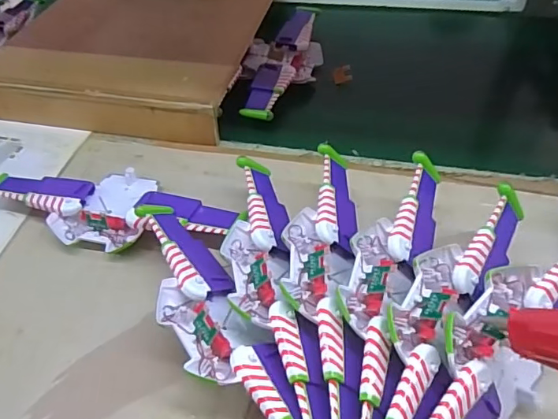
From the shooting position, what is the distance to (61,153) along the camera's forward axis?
633 millimetres

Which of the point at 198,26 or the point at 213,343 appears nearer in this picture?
the point at 213,343

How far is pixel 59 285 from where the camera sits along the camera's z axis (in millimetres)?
487

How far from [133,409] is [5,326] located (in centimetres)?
15.6

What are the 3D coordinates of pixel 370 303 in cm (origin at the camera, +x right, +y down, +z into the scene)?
(7.0, 7.3, 39.8)

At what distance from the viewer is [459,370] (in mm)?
346

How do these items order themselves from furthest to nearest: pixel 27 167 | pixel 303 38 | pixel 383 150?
pixel 383 150 > pixel 303 38 > pixel 27 167

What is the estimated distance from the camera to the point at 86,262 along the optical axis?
0.499 metres

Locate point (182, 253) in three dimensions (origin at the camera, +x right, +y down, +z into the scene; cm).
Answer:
(-8.6, 3.9, 44.0)

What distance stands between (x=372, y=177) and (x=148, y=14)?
452mm

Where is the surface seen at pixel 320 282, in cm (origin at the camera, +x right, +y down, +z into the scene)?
(3.3, 6.0, 41.7)

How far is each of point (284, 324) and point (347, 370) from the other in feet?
0.183

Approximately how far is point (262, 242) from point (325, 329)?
0.329 ft

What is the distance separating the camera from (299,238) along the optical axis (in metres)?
0.434

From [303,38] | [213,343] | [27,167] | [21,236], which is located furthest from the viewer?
[303,38]

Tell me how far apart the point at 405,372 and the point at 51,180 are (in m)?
0.428

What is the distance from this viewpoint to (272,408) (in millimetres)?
354

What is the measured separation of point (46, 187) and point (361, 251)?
356 mm

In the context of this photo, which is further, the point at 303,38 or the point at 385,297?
the point at 303,38

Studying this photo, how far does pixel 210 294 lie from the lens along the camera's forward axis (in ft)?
1.386

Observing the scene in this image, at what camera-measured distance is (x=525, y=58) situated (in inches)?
36.38

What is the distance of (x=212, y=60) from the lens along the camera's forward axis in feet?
2.211

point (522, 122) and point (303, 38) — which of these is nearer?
point (303, 38)
